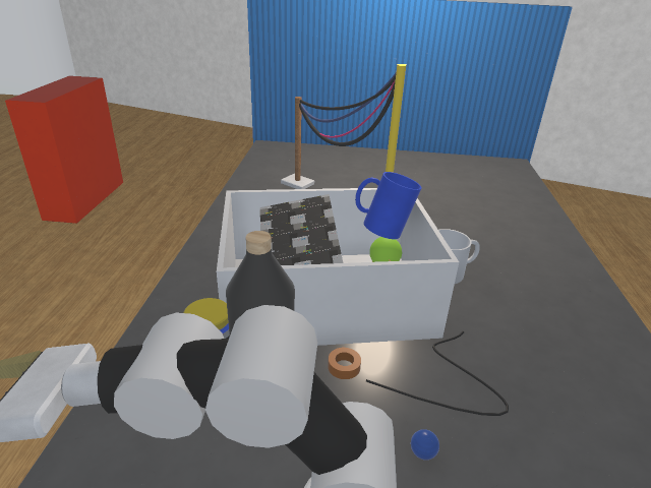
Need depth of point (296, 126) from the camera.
about 1.358 m

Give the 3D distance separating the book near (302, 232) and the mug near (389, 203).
about 0.181 m

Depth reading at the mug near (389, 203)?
about 0.937 m

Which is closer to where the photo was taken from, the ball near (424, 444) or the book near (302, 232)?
the ball

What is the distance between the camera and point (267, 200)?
about 1.021 m

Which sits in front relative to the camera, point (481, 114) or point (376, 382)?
point (376, 382)

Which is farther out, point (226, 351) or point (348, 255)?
point (348, 255)

